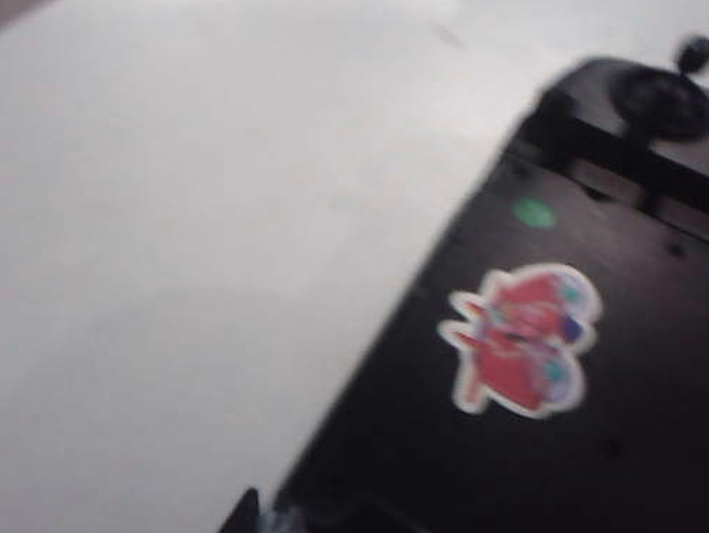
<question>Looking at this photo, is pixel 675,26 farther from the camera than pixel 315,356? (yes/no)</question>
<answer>yes</answer>
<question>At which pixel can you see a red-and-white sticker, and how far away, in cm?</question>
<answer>524,338, 16.4 cm</answer>
